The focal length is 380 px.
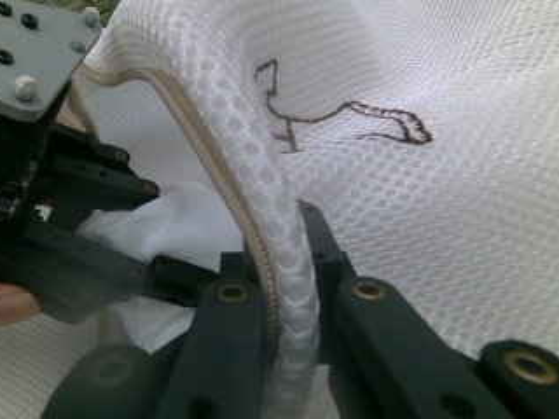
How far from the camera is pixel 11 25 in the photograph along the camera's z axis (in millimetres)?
109

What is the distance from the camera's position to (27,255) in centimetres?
10.6

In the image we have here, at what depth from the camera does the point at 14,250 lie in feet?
0.34

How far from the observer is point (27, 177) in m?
0.12

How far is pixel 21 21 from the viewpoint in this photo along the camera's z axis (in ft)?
0.36

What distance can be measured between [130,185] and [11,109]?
0.08 m

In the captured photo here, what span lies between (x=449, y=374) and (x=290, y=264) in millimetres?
32

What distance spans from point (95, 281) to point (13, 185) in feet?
0.13

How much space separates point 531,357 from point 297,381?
0.04 meters

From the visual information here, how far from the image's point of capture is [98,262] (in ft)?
0.40

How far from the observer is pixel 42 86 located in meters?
0.11

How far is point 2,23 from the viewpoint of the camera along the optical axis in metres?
0.11

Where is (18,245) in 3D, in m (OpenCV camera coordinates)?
(-0.078, 0.011, 0.107)

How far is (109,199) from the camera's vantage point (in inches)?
6.83

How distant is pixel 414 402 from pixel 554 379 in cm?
2.2

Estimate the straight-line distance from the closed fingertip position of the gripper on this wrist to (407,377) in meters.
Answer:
0.06

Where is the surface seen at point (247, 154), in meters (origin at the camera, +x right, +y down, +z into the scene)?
(-0.007, -0.011, 0.076)

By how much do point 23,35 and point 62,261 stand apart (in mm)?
71

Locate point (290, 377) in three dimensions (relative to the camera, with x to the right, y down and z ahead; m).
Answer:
(0.002, 0.036, 0.082)
